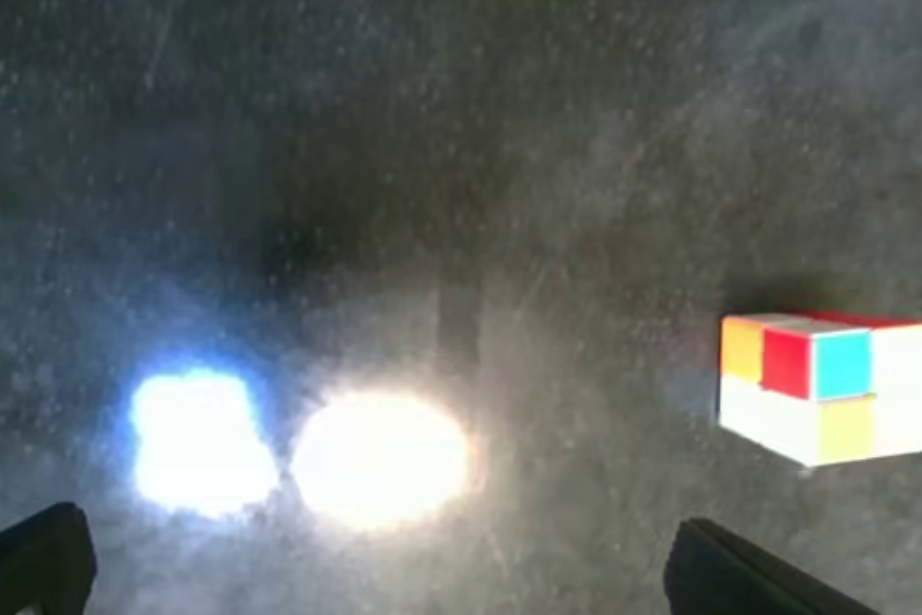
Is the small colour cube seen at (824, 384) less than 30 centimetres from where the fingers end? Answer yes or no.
Yes
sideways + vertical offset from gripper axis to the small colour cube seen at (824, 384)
16.1 centimetres to the right and 4.7 centimetres down
